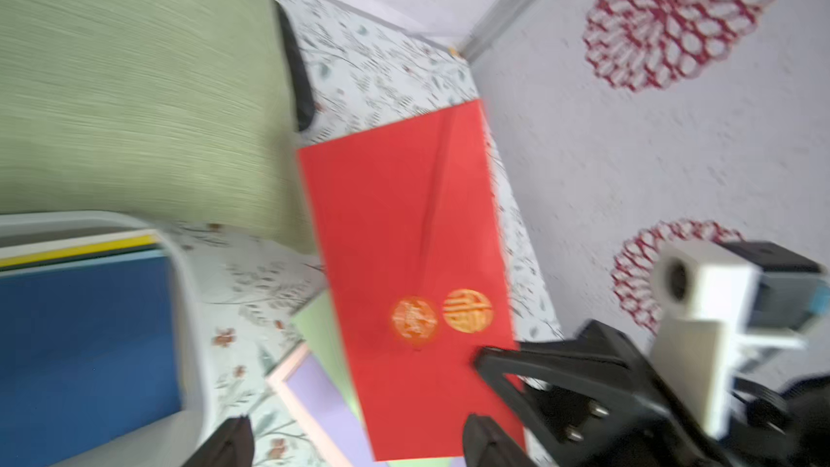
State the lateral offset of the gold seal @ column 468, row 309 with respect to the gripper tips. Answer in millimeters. Right: 55mm.
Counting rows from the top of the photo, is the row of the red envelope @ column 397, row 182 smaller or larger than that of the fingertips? Smaller.
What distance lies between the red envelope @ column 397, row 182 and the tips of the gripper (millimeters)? ~119mm.
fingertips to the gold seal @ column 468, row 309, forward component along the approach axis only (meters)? ~0.082m.
